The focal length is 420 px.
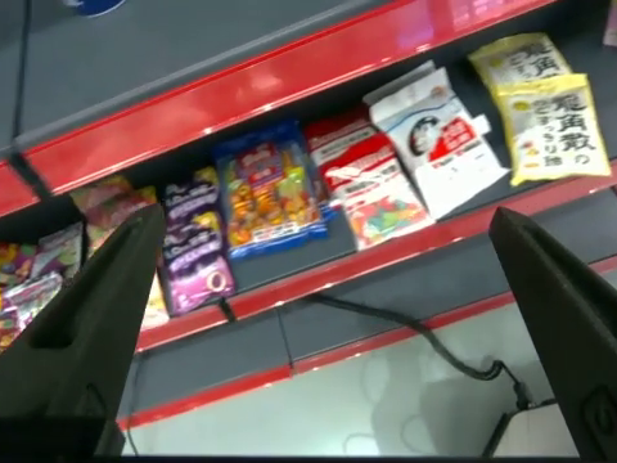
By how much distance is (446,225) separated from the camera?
661mm

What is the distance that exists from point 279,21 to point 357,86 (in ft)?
1.57

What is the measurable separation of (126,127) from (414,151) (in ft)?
1.54

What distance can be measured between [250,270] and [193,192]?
0.634 feet

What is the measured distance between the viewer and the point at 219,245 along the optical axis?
0.70m

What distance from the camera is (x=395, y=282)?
1029mm

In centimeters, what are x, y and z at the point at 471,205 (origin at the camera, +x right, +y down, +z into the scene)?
(25.0, -3.9, 65.6)

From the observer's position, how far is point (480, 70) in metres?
0.75

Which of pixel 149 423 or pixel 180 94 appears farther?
pixel 149 423

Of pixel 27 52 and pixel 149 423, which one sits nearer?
pixel 27 52

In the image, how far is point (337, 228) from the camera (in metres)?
0.68

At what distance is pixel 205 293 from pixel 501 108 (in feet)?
1.87

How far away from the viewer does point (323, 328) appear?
102.2 cm

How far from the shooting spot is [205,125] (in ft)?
1.06

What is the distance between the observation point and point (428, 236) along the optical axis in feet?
2.19

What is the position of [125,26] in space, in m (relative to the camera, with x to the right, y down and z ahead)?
(-0.155, -0.174, 0.357)

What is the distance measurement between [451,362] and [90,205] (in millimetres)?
860

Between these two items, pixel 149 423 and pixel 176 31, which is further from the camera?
pixel 149 423

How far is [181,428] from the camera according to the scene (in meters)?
1.07

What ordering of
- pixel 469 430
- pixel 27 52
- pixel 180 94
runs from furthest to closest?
pixel 469 430
pixel 27 52
pixel 180 94

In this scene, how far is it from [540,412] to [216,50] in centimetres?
79.6

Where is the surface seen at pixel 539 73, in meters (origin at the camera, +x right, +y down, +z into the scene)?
(0.382, -0.261, 0.713)

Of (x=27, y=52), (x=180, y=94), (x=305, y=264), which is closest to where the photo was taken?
(x=180, y=94)
